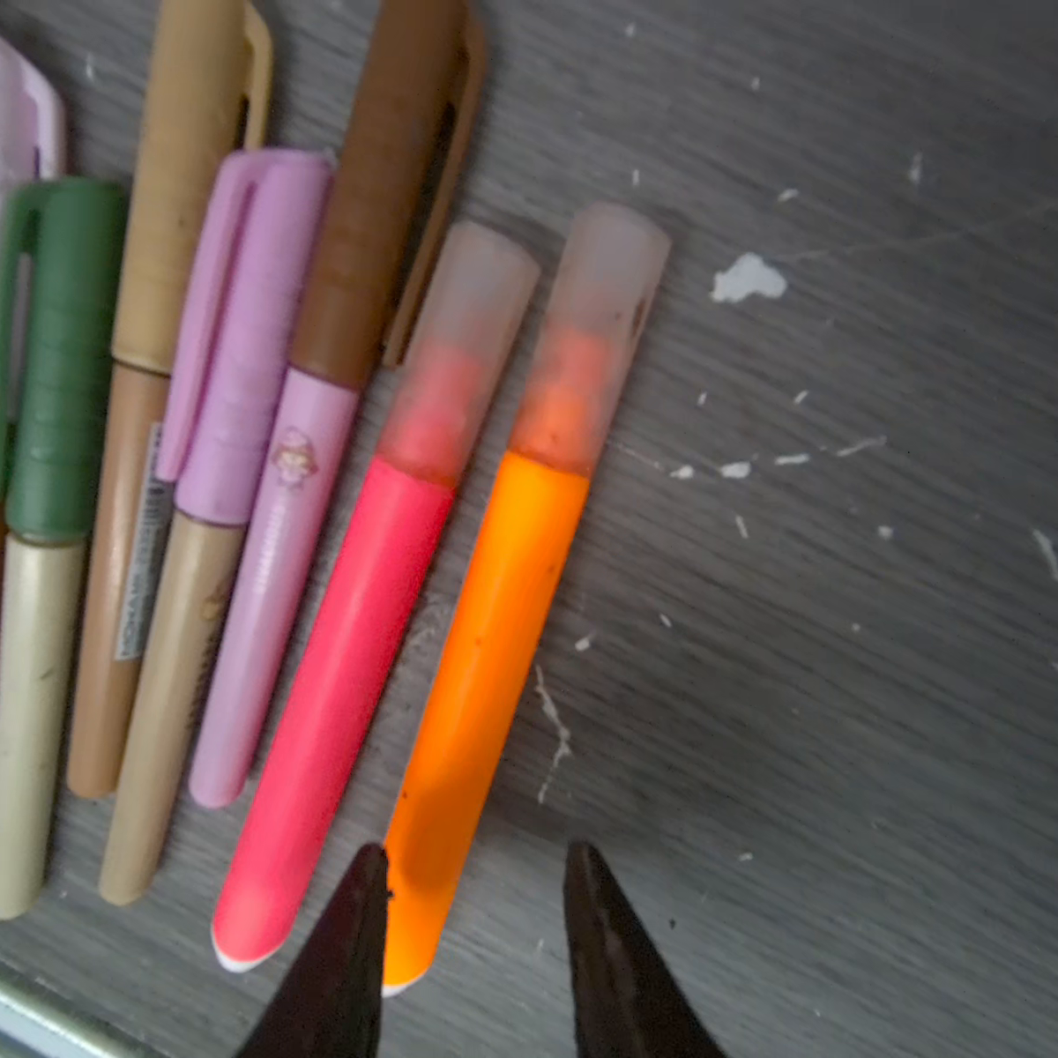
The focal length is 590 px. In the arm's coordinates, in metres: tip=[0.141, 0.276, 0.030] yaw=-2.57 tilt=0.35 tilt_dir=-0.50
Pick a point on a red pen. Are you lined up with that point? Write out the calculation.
Red pen: at (486, 273)
Going straight down, the gripper lands at: (495, 791)
Gap right in the picture ≈ 0.001 m
Gap up in the picture ≈ 0.088 m
Picture right, in the arm's axes = (cos(yaw), sin(yaw)) = (cos(-2.57), sin(-2.57)) = (-0.841, -0.541)
Picture up, in the arm's axes = (-sin(yaw), cos(yaw)) = (0.541, -0.841)
Move = gap right * picture right + gap up * picture up = 0.001 * (-0.841, -0.541) + 0.088 * (0.541, -0.841) = (0.047, -0.075) m
New position = tip + move = (0.141, 0.276) + (0.047, -0.075) = (0.188, 0.201) m
Length of the move = sqrt(0.047^2 + (-0.075)^2) = 0.089 m
Lined up (within 0.02 m)? 0.089 >= 0.02, so no
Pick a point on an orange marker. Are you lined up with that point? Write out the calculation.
Orange marker: at (615, 248)
Going straight down, the gripper lands at: (495, 791)
Gap right in the picture ≈ 0.019 m
Gap up in the picture ≈ 0.091 m
Picture right, in the arm's axes = (cos(yaw), sin(yaw)) = (cos(-2.57), sin(-2.57)) = (-0.841, -0.541)
Picture up, in the arm's axes = (-sin(yaw), cos(yaw)) = (0.541, -0.841)
Move = gap right * picture right + gap up * picture up = 0.019 * (-0.841, -0.541) + 0.091 * (0.541, -0.841) = (0.033, -0.087) m
New position = tip + move = (0.141, 0.276) + (0.033, -0.087) = (0.174, 0.189) m
Length of the move = sqrt(0.033^2 + (-0.087)^2) = 0.093 m
Lined up (within 0.02 m)? 0.093 >= 0.02, so no
